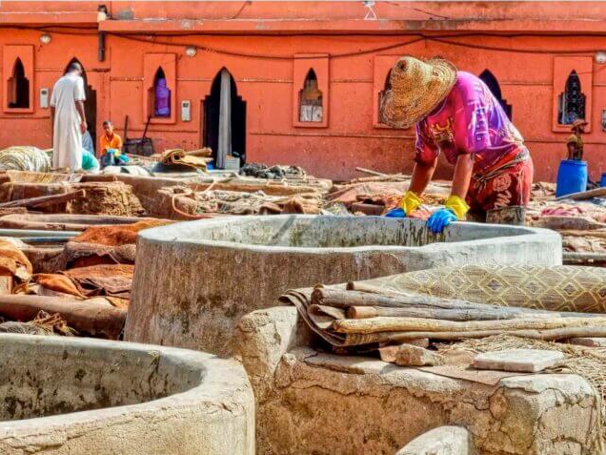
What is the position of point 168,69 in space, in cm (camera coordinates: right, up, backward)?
(-278, 326, -2519)

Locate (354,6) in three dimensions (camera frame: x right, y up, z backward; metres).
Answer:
(1.01, 4.29, -23.70)

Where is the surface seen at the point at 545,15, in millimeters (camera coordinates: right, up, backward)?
(4460, 3890, -22452)

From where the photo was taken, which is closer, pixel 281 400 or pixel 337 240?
pixel 281 400

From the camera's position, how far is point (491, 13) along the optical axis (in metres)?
22.7

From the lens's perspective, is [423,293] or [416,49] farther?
[416,49]

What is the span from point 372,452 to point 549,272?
5.01 feet

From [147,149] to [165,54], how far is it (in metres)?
1.98

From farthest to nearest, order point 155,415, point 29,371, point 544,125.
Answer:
point 544,125 > point 29,371 > point 155,415

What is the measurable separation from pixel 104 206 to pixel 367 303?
31.1 ft

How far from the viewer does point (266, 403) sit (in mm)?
4477

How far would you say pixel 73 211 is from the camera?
44.7ft

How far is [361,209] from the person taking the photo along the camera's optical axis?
12.7m

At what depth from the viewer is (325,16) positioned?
23.8 metres

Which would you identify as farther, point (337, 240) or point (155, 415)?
point (337, 240)

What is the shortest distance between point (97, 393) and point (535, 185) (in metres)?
16.8

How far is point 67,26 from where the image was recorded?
25873 millimetres

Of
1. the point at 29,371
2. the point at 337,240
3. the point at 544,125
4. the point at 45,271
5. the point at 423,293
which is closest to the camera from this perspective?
the point at 29,371

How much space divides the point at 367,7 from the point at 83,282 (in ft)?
51.0

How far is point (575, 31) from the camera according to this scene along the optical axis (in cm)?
2200

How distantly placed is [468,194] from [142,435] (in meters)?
5.05

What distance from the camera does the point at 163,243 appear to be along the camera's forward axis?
5742mm

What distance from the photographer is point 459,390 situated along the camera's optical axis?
399cm
